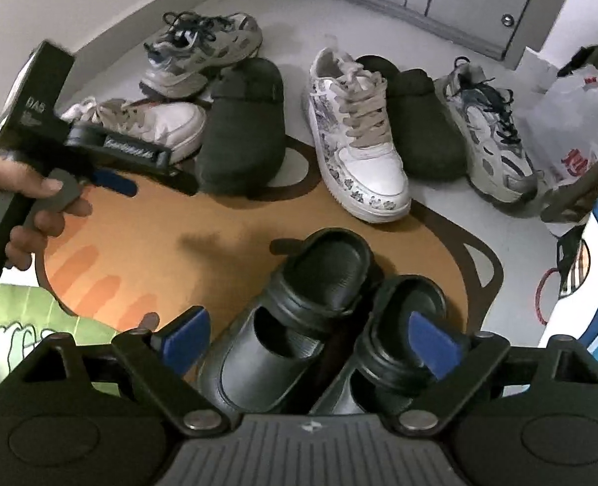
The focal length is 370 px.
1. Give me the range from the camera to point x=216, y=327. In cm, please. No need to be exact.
39
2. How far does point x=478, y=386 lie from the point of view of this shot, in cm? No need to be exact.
6
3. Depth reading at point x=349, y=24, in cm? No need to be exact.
68
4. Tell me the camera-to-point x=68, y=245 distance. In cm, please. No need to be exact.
43
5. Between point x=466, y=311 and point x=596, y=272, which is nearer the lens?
point x=596, y=272
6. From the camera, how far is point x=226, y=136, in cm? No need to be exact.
43
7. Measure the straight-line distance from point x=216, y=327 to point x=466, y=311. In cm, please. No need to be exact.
30
